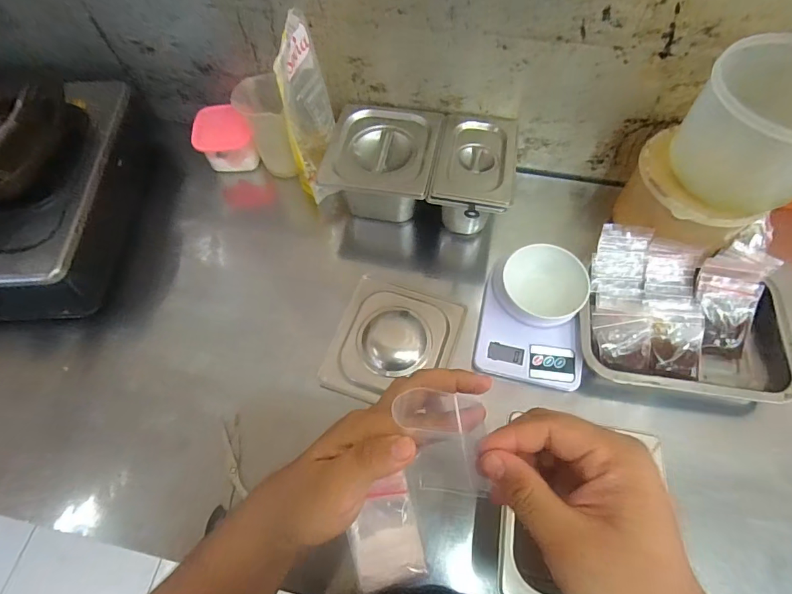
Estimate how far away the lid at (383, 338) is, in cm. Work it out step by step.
Opposite edges: (408, 289), (368, 403)
Real size ≈ 16.9 cm
Apparent size = sqrt((408 - 368)^2 + (403 - 289)^2) = 121 px
Focal length ≈ 440 px
Distance = focal length * real size / apparent size = 440 * 16.9 / 121 = 61.5 cm
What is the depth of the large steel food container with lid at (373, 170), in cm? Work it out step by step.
Opposite edges: (390, 107), (364, 218)
Real size ≈ 18.2 cm
Apparent size = sqrt((390 - 364)^2 + (218 - 107)^2) = 114 px
Distance = focal length * real size / apparent size = 440 * 18.2 / 114 = 70.2 cm
